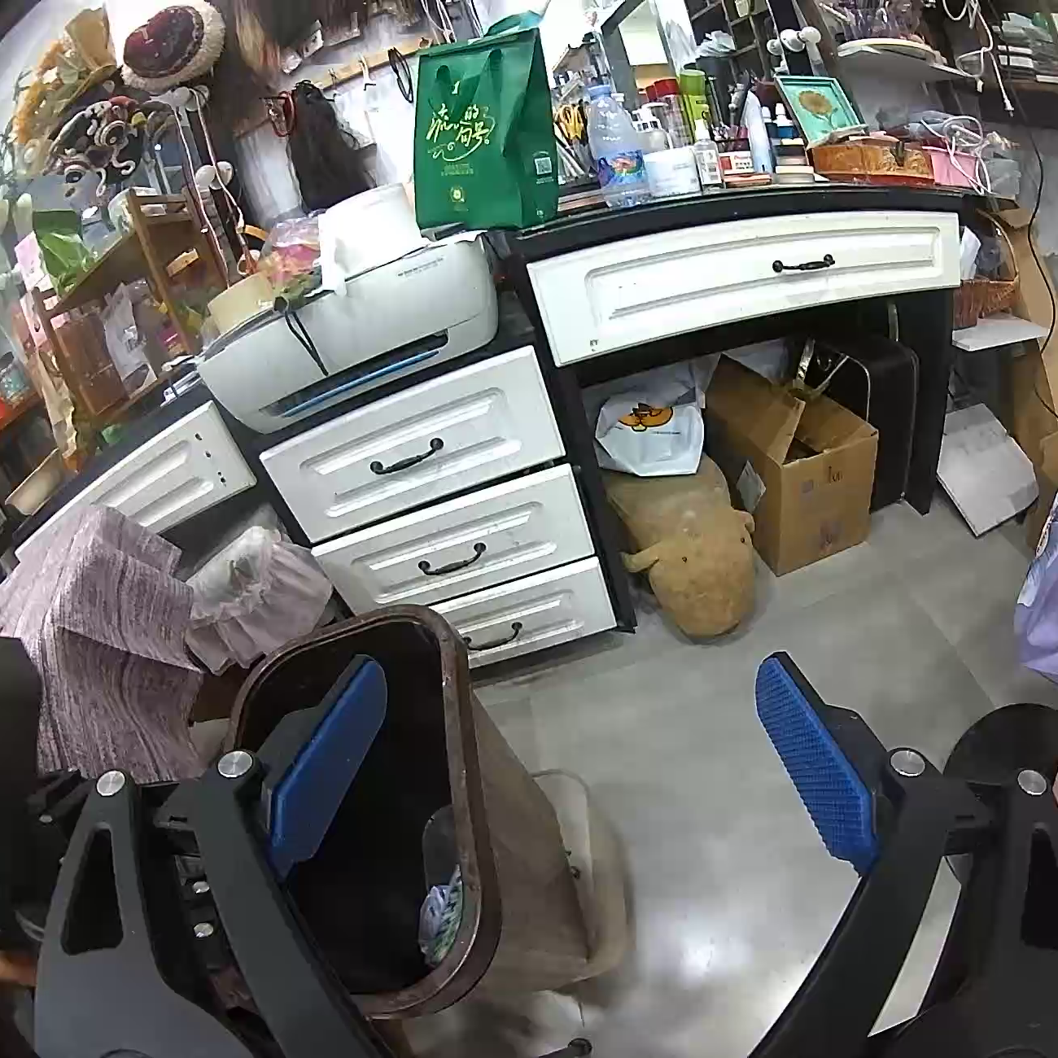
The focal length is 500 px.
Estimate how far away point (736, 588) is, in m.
0.849
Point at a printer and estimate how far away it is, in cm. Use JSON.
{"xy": [419, 310], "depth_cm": 53.8}
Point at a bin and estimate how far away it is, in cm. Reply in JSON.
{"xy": [347, 927], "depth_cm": 29.9}
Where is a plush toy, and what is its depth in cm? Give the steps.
Pixel: (691, 541)
Opposite edges: (672, 476), (712, 636)
Apparent span = sqrt((712 - 672)^2 + (636 - 476)^2) = 165 px
Real span: about 30.2 cm
Depth = focal length * real span / apparent span = 500 * 30.2 / 165 = 91.5 cm
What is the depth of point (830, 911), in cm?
47.6
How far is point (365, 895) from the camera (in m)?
0.353
